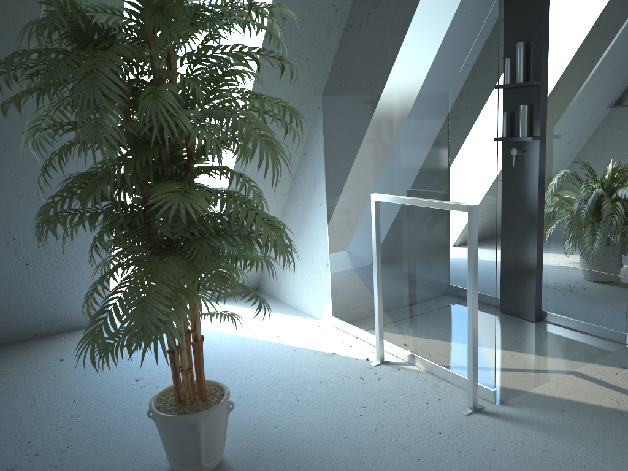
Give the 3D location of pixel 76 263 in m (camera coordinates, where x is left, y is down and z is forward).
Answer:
(1.35, 0.16, 3.09)

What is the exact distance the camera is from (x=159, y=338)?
1.41 metres

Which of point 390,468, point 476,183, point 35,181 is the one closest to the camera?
point 390,468

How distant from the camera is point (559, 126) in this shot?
2.95m

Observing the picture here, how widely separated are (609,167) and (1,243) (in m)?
3.10

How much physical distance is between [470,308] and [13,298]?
2477 millimetres

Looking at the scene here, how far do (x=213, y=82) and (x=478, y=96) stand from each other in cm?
104

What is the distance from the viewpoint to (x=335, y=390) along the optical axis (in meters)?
2.50

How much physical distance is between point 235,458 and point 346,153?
5.37ft

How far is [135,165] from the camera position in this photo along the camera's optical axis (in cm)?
159

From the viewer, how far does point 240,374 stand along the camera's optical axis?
2713 mm

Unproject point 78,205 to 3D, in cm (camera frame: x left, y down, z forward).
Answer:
(122, -16, 281)

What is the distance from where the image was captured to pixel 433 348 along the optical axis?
101 inches

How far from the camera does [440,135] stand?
2341 mm

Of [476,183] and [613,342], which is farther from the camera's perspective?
[613,342]

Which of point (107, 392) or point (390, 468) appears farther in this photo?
point (107, 392)

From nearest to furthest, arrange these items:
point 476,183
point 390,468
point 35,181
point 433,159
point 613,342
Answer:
point 390,468
point 476,183
point 433,159
point 35,181
point 613,342

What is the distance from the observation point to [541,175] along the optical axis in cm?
304

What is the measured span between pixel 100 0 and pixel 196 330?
136 centimetres

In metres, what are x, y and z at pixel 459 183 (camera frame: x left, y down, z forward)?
(-0.61, -0.22, 2.29)

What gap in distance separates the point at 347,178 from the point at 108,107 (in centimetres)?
172

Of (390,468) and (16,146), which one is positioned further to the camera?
(16,146)

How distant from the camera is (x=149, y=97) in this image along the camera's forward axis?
1395mm
